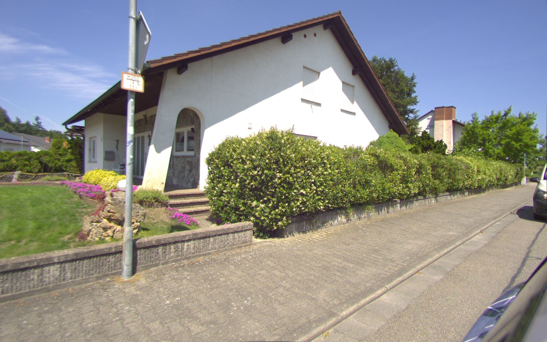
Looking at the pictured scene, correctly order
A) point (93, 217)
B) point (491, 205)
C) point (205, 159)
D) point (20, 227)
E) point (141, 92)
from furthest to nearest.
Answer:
point (491, 205), point (205, 159), point (20, 227), point (93, 217), point (141, 92)

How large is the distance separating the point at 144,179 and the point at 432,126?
40.0 m

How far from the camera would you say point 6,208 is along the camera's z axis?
631 cm

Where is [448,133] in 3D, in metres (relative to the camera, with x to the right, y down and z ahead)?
(23.01, -4.22, 36.46)

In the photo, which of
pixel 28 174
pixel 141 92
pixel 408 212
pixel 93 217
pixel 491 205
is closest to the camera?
pixel 141 92

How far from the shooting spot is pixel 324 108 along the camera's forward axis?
1264cm

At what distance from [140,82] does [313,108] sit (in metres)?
9.41

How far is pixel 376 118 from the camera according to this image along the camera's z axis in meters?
15.8

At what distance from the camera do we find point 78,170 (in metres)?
20.4

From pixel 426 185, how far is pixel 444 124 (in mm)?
31467

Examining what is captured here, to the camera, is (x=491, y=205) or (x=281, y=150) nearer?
(x=281, y=150)

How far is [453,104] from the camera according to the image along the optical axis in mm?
36100

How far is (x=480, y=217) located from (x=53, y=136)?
28905 millimetres

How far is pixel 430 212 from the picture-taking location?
355 inches

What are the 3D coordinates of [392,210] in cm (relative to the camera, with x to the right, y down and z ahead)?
(374, 126, 864)

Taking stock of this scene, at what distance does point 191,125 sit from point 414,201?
26.9ft

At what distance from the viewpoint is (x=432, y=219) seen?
792cm

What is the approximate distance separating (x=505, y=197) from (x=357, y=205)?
12.2 meters

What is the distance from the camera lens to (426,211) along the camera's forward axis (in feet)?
29.9

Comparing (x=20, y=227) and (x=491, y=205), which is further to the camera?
(x=491, y=205)

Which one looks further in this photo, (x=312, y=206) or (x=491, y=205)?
(x=491, y=205)

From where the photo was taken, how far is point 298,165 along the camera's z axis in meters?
5.35

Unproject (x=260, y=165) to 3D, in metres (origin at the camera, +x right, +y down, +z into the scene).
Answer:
(-0.17, -0.04, 5.48)
